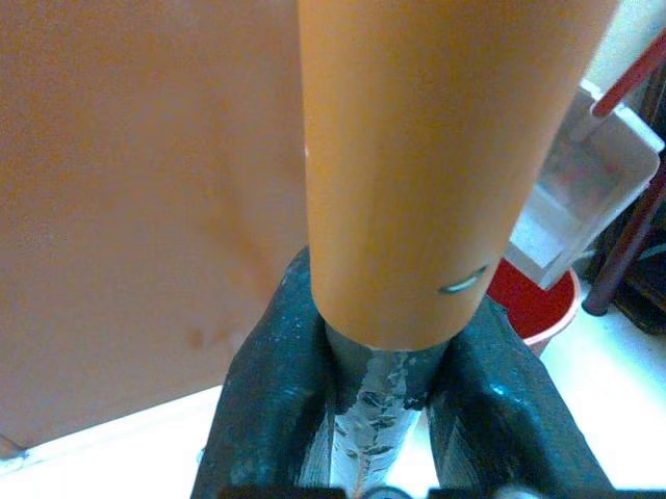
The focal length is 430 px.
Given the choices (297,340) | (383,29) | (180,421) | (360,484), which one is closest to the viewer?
(383,29)

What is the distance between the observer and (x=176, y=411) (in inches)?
32.04

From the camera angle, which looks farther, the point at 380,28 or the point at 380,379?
the point at 380,379

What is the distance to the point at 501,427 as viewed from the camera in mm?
59

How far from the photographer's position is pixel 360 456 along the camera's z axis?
9.2 centimetres

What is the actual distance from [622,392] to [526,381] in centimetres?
94.7

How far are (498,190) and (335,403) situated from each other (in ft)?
0.149

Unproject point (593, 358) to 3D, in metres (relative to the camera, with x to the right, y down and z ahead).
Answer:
(0.523, 0.223, 0.857)

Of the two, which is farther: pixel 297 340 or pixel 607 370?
pixel 607 370

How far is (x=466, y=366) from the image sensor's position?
0.212 ft

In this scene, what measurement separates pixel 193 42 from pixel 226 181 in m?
0.177

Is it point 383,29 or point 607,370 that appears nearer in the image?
point 383,29

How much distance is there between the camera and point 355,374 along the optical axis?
0.069m

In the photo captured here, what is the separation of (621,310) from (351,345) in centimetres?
105.2

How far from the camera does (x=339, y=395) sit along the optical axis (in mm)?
75

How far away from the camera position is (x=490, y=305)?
74 mm

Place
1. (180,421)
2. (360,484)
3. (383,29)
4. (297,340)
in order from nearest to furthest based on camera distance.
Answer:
(383,29), (297,340), (360,484), (180,421)

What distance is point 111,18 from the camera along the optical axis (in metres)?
0.393

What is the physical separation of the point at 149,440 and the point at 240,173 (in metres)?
0.552

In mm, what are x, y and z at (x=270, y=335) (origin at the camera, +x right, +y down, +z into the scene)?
(-10, 13, 66)

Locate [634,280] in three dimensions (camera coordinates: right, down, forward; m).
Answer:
(0.623, 0.066, 0.882)

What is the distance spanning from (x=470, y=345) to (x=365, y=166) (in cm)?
3.3

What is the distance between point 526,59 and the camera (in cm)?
4.4
